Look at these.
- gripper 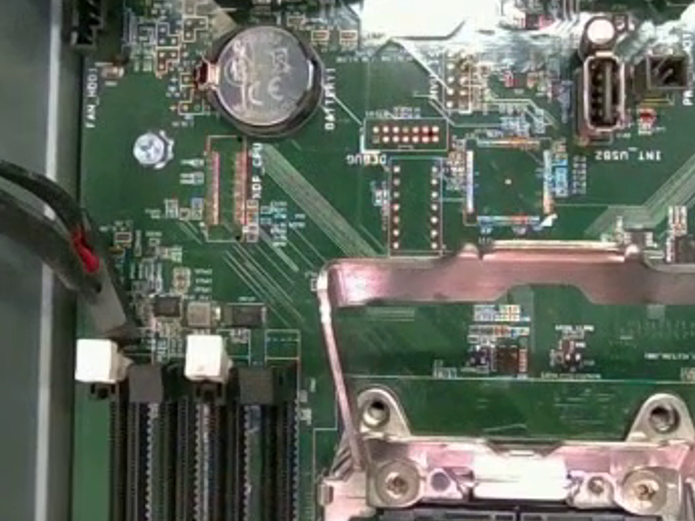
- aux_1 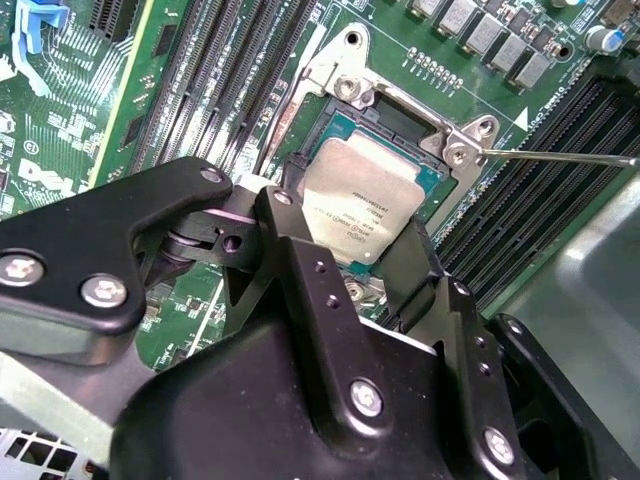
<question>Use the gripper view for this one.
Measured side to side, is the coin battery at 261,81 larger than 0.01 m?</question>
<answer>yes</answer>
